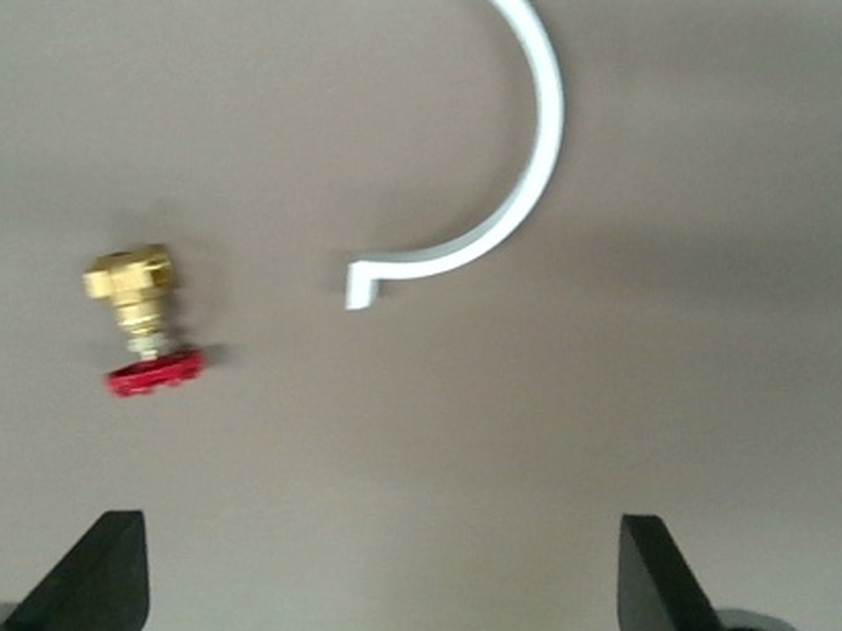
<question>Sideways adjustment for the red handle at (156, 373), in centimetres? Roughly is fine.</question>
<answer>left: 13</answer>
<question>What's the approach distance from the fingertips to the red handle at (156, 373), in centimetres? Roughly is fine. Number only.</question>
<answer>25</answer>
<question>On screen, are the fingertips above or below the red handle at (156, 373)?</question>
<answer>below</answer>
